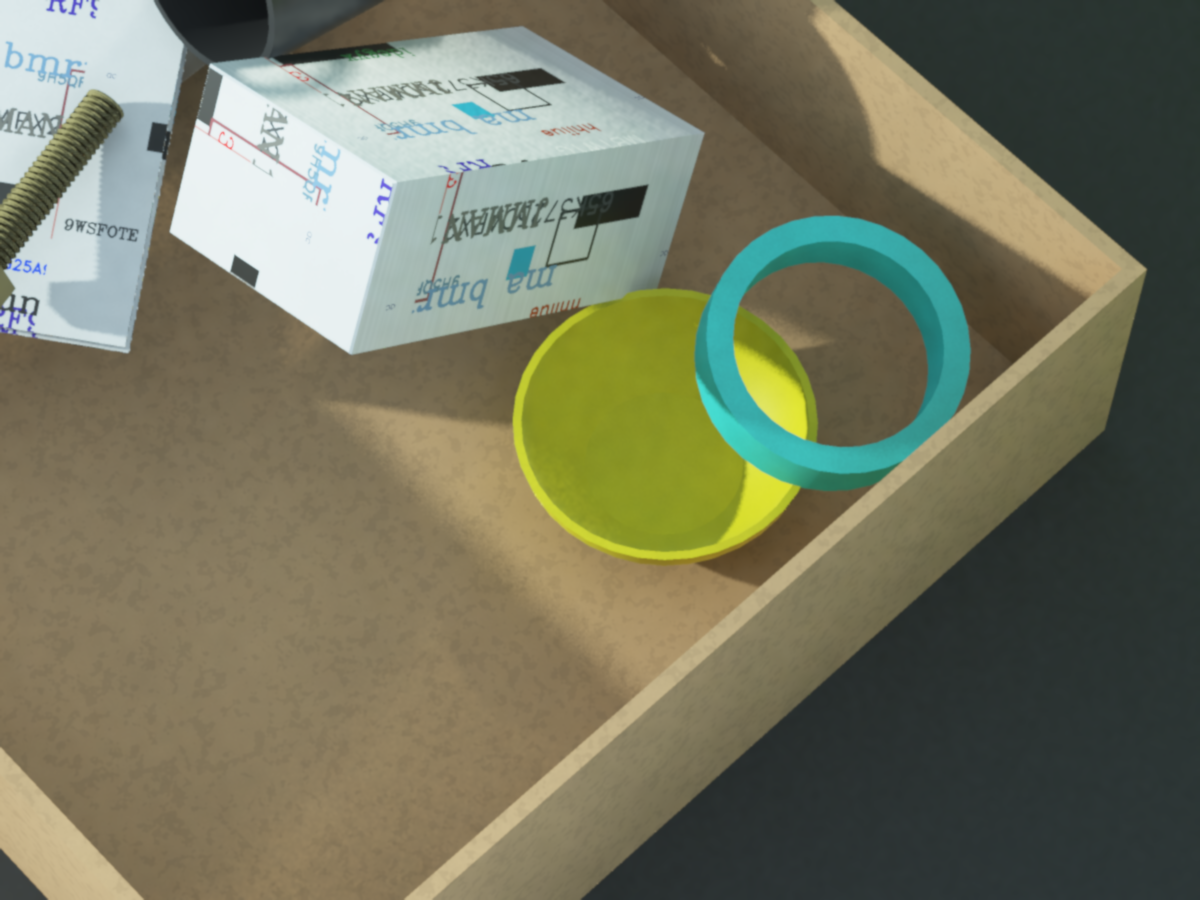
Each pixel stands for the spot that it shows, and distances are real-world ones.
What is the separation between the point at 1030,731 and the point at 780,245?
19.4 centimetres

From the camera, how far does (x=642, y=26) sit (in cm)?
142.7

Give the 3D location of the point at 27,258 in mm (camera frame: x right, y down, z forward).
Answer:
(-204, -68, 1309)

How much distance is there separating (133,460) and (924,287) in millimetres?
296

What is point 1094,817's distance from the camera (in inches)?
50.80

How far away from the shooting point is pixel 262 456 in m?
1.351

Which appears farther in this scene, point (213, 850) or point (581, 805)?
point (213, 850)

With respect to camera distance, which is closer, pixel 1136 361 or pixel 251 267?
pixel 251 267

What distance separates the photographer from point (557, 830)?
119.9cm

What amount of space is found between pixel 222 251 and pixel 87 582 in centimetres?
14.3

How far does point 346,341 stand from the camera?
1.234 meters

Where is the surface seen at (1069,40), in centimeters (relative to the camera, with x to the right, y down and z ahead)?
(18.3, -16.0, 143.6)

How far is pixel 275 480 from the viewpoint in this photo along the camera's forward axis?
1.347 m

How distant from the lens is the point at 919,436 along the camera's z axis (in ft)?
4.236

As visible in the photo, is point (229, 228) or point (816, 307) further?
point (816, 307)

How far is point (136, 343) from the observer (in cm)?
137.3
